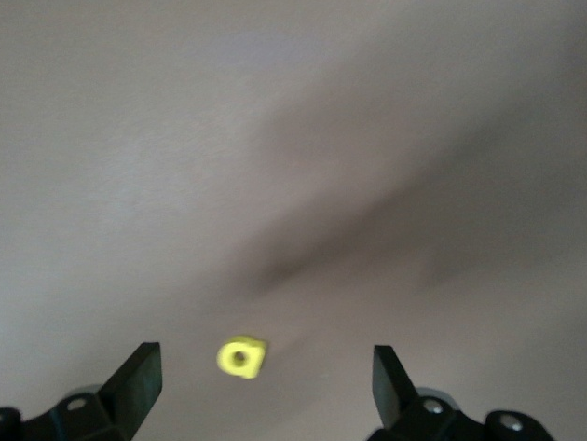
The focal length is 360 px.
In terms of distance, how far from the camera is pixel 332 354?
230mm

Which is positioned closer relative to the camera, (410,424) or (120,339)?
(410,424)

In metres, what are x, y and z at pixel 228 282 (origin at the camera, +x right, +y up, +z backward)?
(-0.039, -0.037, -0.219)

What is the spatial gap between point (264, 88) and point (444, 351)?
7.57 inches

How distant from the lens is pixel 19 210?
0.21m

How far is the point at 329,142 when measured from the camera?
196mm

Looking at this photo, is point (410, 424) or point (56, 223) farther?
point (56, 223)

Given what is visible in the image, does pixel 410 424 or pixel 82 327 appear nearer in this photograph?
pixel 410 424

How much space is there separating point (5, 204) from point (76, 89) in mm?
84

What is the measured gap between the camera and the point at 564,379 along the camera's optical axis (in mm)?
229

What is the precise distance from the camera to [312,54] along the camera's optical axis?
0.18m

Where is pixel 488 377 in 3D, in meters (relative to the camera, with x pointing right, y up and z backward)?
(0.126, -0.101, -0.231)

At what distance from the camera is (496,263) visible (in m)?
0.21

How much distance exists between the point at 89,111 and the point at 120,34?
44 mm

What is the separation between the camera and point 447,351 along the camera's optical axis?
8.92 inches

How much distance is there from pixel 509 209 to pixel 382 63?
108mm

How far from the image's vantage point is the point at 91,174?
8.09 inches

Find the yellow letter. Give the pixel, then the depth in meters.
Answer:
(242,355), 0.232 meters
